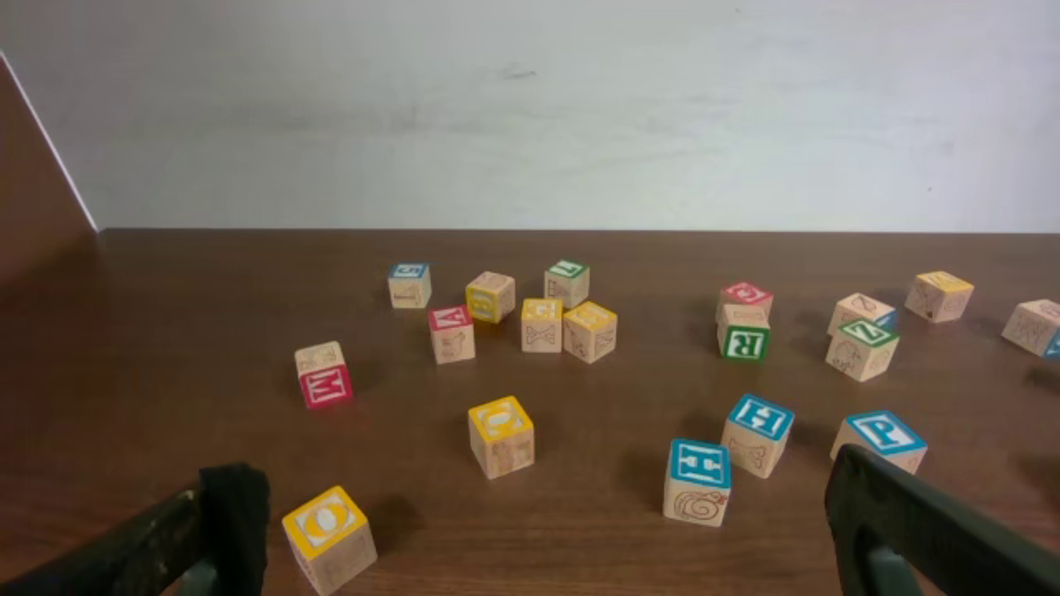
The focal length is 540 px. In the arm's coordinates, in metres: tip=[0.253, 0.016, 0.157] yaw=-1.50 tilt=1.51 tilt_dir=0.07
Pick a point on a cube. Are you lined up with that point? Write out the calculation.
Cube: pixel (325, 527)
Going straight down, the gripper lands: below the image
Gap right in the image ≈ -0.097 m
Gap up in the image ≈ 0.100 m
Image right, in the arm's axes = (cos(yaw), sin(yaw)) = (cos(-1.50), sin(-1.50)) = (0.071, -0.997)
Image up, in the arm's axes = (-sin(yaw), cos(yaw)) = (0.997, 0.071)
Move = gap right * image right + gap up * image up = -0.097 * (0.071, -0.997) + 0.100 * (0.997, 0.071) = (0.093, 0.104) m
New position = tip + move = (0.253, 0.016) + (0.093, 0.104) = (0.346, 0.120) m
Distance to move = sqrt(0.093^2 + 0.104^2) = 0.140 m
Lined up (within 0.02 m)? 0.140 >= 0.02, so no
